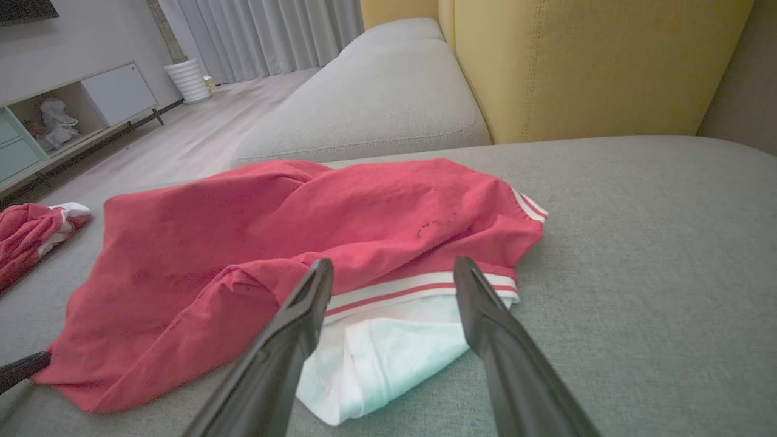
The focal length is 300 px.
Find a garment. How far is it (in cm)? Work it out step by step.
Location: (273, 243)
Endpoints: (66, 318), (515, 191)
Size in pixels = sqrt((515 - 66)^2 + (318 - 191)^2) = 467 px
True size: about 32.4 cm
Distance = focal length * true size / size in pixels = 300 * 32.4 / 467 = 20.8 cm
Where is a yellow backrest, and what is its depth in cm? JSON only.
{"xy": [576, 61], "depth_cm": 41.2}
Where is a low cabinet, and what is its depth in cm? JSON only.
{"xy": [118, 93], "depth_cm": 209.7}
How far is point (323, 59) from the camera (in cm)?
338.5
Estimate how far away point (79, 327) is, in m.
0.185
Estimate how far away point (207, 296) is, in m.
0.183
